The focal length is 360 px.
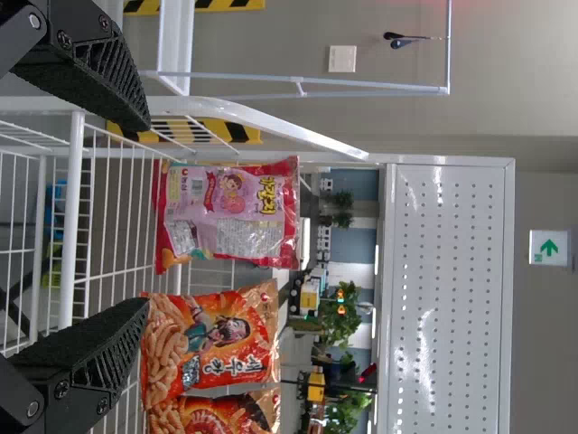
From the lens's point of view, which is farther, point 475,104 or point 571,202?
point 571,202

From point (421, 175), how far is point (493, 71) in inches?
49.69

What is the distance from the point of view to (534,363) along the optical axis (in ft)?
7.38

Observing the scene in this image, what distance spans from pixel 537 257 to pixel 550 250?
8.4cm

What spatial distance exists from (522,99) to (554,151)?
1.256 ft

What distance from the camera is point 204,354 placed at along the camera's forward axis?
52.5 centimetres

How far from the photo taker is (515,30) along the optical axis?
1471 millimetres

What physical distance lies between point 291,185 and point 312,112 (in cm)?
113.2

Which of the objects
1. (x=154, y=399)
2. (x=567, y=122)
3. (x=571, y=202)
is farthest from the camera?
(x=571, y=202)

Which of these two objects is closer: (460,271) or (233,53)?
(460,271)

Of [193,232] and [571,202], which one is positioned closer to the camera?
[193,232]

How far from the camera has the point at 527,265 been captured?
7.451ft

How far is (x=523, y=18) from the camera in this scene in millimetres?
1466

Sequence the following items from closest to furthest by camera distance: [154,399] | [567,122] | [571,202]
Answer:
[154,399]
[567,122]
[571,202]

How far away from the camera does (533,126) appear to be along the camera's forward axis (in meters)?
1.46

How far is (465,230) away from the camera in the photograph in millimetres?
540

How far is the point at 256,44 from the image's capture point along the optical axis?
1.66m

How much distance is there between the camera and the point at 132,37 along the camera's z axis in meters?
1.76

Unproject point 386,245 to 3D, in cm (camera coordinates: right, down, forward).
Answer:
(15.3, 5.0, 55.5)

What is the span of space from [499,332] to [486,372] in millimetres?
65

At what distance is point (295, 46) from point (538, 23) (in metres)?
1.02

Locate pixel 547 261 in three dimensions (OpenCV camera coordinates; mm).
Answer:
(1662, 309, 2251)

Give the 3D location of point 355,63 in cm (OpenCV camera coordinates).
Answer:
(29.9, -66.8, 157.6)
